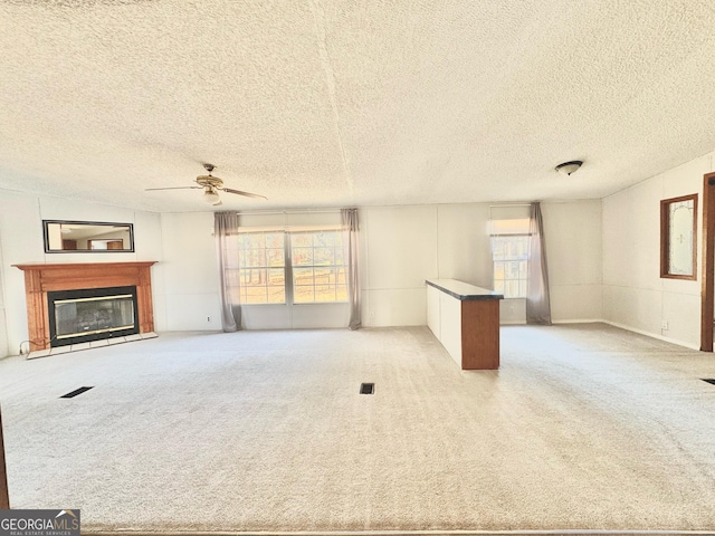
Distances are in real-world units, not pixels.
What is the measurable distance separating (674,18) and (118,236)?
698cm

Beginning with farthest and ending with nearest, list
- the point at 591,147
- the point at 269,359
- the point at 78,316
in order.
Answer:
the point at 78,316
the point at 269,359
the point at 591,147

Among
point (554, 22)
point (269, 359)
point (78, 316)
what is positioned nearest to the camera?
point (554, 22)

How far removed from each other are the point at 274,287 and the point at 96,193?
9.90ft

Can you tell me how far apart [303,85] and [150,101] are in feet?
3.47

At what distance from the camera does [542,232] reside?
16.8 ft

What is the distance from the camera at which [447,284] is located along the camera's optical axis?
4.31 meters

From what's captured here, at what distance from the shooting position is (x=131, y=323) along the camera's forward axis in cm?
504

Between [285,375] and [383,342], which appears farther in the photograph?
[383,342]

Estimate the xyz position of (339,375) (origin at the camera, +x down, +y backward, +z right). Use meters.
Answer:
(1.20, -3.05, -0.20)

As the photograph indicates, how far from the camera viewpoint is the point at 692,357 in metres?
3.25

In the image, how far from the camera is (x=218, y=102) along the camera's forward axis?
189 cm

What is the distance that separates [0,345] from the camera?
3.93 metres

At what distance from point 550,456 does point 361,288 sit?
3.90 meters

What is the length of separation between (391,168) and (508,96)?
1457 mm

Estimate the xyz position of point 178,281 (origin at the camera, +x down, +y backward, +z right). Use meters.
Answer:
(0.28, -5.52, -3.60)

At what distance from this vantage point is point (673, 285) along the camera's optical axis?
3.85 m

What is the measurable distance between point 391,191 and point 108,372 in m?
4.41

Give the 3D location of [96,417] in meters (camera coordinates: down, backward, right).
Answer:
(1.26, -2.32, -2.21)

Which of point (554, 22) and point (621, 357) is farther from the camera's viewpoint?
point (621, 357)

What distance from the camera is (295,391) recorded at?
2.70m

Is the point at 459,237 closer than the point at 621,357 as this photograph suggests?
No

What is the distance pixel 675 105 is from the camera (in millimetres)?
2193
